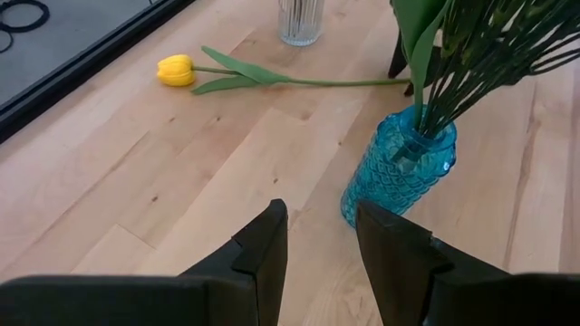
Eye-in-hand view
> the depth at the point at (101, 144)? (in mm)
311 millimeters
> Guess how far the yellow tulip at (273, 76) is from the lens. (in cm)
35.8 centimeters
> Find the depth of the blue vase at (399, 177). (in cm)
19.5 centimeters
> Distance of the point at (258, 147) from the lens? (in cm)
32.1 centimeters
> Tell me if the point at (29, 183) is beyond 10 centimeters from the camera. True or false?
true
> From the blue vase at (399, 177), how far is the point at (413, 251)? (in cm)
13.7 centimeters
